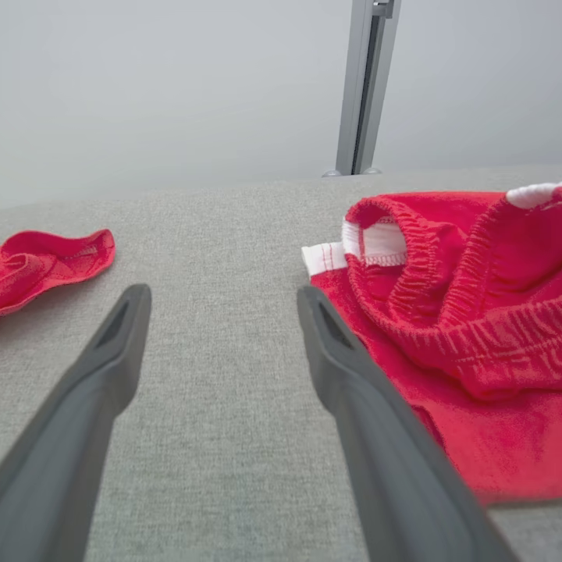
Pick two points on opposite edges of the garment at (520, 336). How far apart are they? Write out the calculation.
Real size ~ 12.2 cm
Endpoints: (518, 189), (523, 500)
Size in the image = sqrt((523 - 518)**2 + (500 - 189)**2) = 311 px
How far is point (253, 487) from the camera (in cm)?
15.0
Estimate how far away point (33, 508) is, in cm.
5.5
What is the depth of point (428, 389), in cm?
16.0
